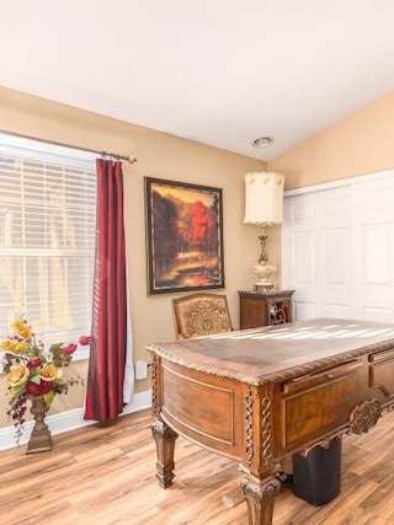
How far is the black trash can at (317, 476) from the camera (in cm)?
198.6
